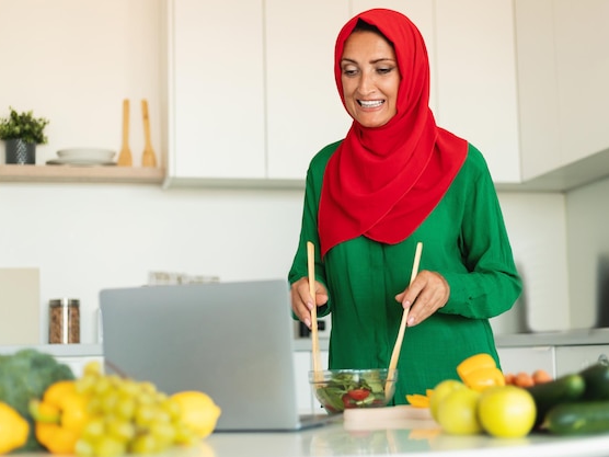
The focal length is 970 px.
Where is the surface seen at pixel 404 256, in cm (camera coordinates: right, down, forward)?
(22, 6, 217)

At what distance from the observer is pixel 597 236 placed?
13.2 ft

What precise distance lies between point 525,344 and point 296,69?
1.37m

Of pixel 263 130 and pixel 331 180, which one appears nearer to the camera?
pixel 331 180

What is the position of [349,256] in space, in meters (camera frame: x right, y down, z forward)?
(0.10, 0.06, 2.22)

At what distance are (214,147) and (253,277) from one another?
1.99 feet

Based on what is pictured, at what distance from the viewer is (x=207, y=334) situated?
52.1 inches

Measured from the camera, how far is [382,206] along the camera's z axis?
2.19 metres

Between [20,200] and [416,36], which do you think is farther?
[20,200]

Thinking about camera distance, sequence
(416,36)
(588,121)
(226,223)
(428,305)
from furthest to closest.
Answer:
(226,223) → (588,121) → (416,36) → (428,305)

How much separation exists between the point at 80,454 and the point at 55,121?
3114mm

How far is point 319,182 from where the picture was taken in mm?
2365

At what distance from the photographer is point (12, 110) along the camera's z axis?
152 inches

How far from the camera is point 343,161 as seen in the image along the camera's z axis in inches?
91.8

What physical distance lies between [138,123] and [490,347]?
7.38 feet

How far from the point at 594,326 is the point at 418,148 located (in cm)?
208

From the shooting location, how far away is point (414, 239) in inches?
85.0

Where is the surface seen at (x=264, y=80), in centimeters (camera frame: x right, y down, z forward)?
(-16, -58, 379)

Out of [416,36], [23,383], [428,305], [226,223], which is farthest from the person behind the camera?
[226,223]

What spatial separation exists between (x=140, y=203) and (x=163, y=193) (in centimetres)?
10

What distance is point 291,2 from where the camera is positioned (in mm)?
3829

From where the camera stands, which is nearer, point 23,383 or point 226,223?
point 23,383

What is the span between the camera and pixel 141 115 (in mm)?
4013
